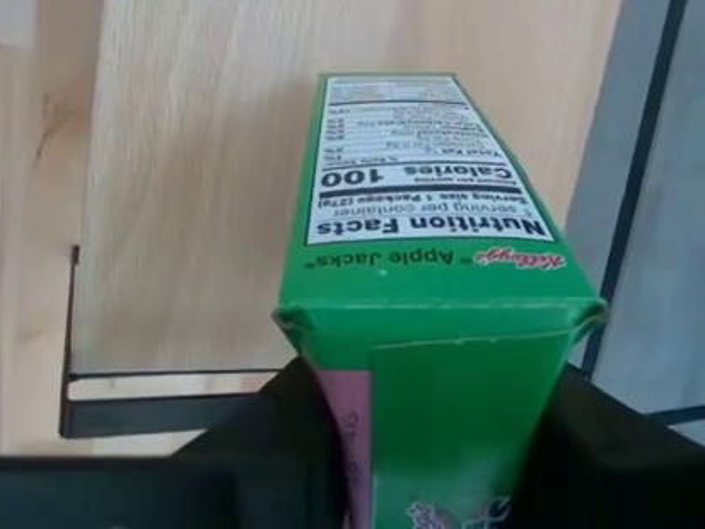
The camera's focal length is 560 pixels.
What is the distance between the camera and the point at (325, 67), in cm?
17.9 centimetres
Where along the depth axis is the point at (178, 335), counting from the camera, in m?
0.184 metres
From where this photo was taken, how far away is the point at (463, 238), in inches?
3.1 inches
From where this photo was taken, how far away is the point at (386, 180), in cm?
9.3 centimetres
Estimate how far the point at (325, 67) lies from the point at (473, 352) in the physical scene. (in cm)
13.7 centimetres
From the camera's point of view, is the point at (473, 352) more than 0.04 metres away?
yep
